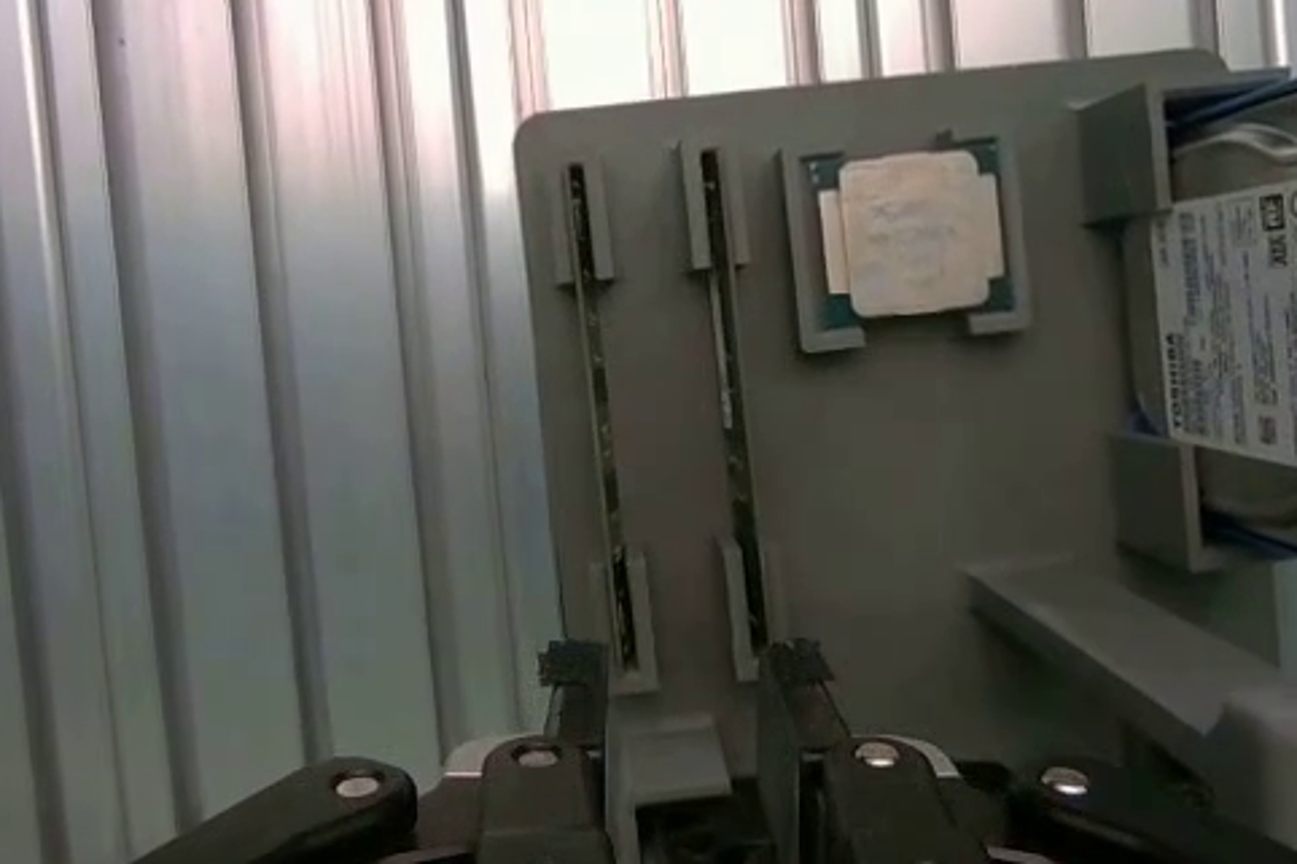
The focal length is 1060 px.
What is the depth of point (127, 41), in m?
0.303
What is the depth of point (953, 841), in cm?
8.9
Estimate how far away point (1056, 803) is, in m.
0.097
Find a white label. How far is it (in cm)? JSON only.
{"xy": [1255, 267], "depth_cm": 23.7}
